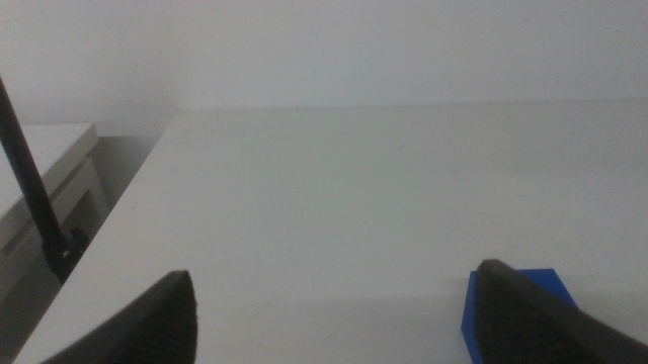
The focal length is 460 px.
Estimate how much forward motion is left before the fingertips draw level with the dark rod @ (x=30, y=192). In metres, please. Estimated 0.278 metres.
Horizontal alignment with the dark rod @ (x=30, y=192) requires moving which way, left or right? left
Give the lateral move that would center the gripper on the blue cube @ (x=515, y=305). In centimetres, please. Approximately 3.6 centimetres to the right.
